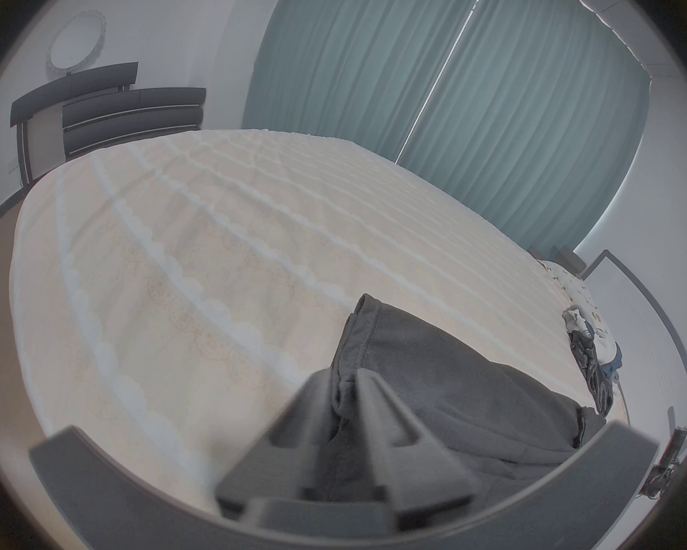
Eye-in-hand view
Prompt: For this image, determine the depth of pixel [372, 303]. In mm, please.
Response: around 161 mm

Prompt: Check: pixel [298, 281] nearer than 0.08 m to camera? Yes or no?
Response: no

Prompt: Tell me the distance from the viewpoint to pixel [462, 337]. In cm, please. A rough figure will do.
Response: around 20 cm

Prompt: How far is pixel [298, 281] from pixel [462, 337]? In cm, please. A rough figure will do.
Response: around 19 cm

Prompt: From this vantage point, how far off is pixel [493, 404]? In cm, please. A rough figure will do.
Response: around 14 cm

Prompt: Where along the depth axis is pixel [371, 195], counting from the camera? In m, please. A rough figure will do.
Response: around 0.40 m

